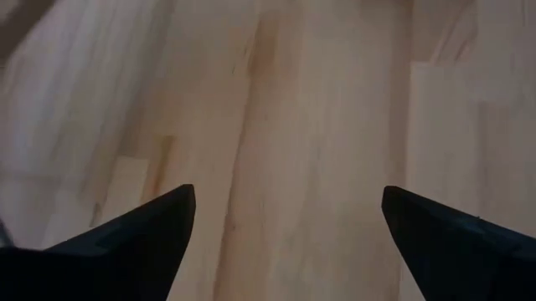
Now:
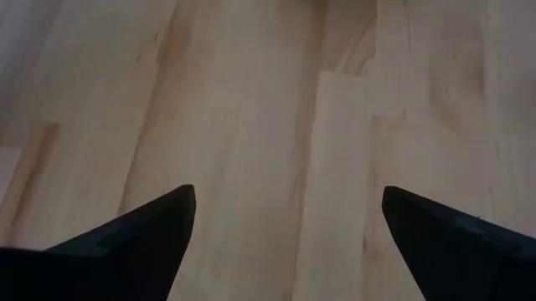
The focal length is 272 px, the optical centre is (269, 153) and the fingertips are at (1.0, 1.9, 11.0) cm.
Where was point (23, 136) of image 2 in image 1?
[149, 148]
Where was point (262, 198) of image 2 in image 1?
[356, 196]
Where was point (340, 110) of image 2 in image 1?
[438, 102]
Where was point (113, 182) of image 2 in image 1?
[220, 187]
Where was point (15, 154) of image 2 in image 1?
[144, 164]
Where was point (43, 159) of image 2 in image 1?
[164, 167]
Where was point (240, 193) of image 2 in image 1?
[334, 192]
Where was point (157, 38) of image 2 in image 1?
[246, 51]
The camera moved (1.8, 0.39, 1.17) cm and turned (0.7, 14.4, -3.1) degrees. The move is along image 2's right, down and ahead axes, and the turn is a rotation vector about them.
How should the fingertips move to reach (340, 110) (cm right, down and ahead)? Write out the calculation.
Match in image 1: (438, 102)
Lens distortion: small, but the point shifts too little to triangulate reliably
Depth by eye ≈ 22.3 cm
Right of the camera = (x - centre x) · depth / focal length = (340 - 269) · 22.3 / 272 = 5.8 cm
Down from the camera = (y - centre y) · depth / focal length = (110 - 153) · 22.3 / 272 = -3.5 cm
Offset = (right, down, depth) - fingertips = (5.8, -3.5, 22.3) - (1.0, 1.9, 11.0) = (4.8, -5.4, 11.3) cm
Would closing now pinch that exact spot? no
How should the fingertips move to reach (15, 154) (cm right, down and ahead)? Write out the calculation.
Match in image 1: (144, 164)
Lens distortion: small, but the point shifts too little to triangulate reliably
Depth by eye ≈ 21.5 cm
Right of the camera ≈ -20.4 cm
Down from the camera ≈ 0.1 cm
Offset = (right, down, depth) - fingertips = (-20.4, 0.1, 21.5) - (1.0, 1.9, 11.0) = (-21.4, -1.8, 10.5) cm
Would closing now pinch that exact spot? no
